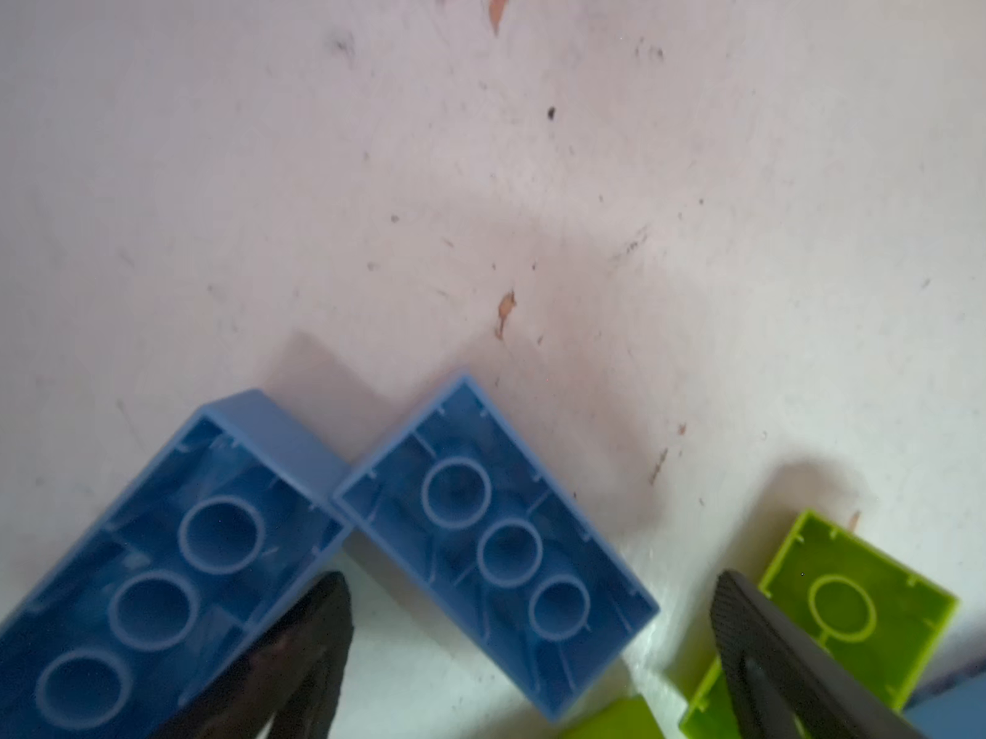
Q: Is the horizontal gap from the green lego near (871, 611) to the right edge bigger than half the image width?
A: no
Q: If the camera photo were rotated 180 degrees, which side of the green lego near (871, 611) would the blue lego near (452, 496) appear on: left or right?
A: right
